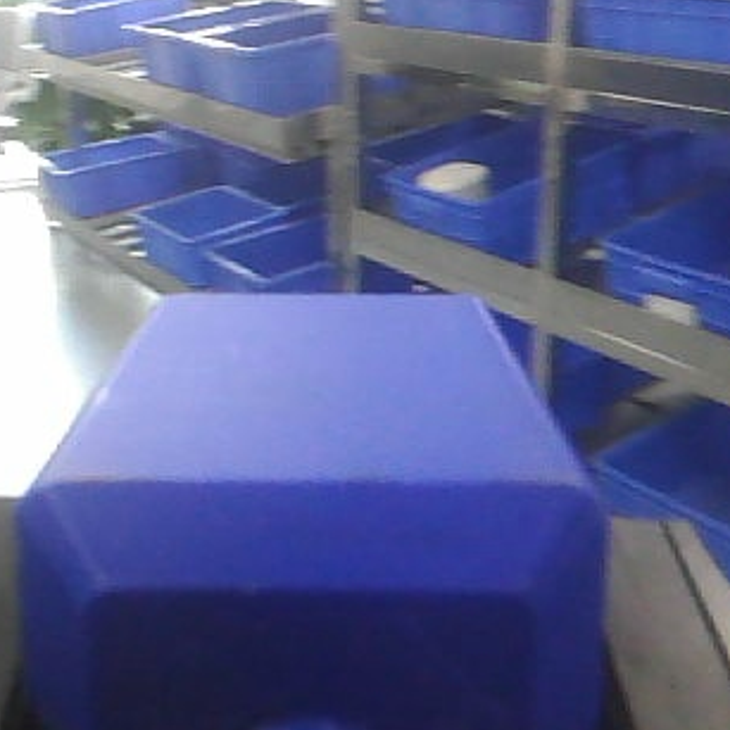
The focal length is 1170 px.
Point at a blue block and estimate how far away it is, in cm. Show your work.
Position in the image: (317, 517)
Endpoints: (24, 626), (600, 626)
Size in the image = 600 - 24 = 576 px
Physical size: about 4.1 cm
Depth = focal length * physical size / size in the image = 1170 * 4.1 / 576 = 8.3 cm
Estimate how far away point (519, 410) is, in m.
0.096
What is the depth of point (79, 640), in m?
0.078
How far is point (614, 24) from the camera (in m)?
1.683
